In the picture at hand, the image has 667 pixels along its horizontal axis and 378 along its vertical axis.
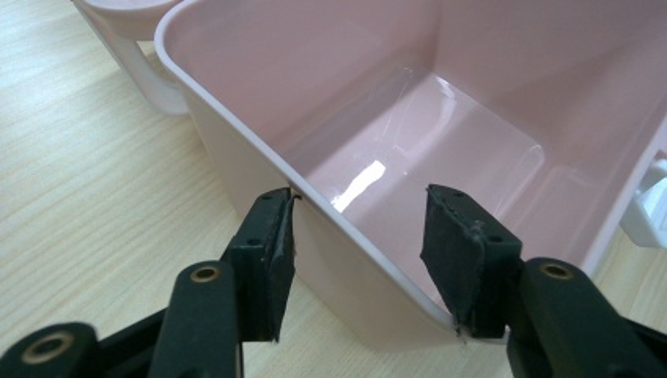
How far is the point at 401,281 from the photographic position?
0.076m

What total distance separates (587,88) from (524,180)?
0.229 ft

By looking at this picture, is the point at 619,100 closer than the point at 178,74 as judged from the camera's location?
No

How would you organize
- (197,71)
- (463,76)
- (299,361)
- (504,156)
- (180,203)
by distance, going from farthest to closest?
(463,76), (504,156), (180,203), (299,361), (197,71)

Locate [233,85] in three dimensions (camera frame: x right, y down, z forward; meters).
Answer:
(-0.050, -0.052, 0.171)

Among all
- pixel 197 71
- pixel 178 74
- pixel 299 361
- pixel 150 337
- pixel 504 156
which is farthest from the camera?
pixel 504 156

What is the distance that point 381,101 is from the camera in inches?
10.79

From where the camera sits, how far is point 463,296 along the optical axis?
75 millimetres

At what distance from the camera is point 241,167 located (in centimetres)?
12.5

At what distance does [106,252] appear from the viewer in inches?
8.19

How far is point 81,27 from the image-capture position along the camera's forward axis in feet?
1.002

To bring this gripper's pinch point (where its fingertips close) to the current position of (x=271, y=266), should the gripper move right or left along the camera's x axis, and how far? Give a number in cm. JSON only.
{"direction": "left", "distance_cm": 2.3}

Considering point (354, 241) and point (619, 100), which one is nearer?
point (354, 241)

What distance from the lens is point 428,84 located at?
0.940 feet

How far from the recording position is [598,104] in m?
0.214

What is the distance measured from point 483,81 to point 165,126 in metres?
0.249

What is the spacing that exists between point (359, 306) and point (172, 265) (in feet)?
0.435

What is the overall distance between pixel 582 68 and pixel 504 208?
10.0cm

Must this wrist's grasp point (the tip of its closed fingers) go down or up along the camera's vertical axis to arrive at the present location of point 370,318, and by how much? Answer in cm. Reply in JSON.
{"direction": "down", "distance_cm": 4.3}

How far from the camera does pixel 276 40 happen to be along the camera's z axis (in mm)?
174

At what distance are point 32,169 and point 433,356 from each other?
28.7 centimetres

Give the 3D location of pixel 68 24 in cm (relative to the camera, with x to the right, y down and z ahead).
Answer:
(-23.9, -14.9, 30.6)

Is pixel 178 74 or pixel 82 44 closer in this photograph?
pixel 178 74

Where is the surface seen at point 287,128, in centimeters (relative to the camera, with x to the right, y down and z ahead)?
(-3.2, -4.1, 23.2)

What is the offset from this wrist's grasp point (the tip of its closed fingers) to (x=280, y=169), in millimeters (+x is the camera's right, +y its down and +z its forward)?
(-23, -13, -24)

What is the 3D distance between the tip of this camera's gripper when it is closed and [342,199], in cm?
11.9

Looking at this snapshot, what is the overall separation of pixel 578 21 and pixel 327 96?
0.520 feet
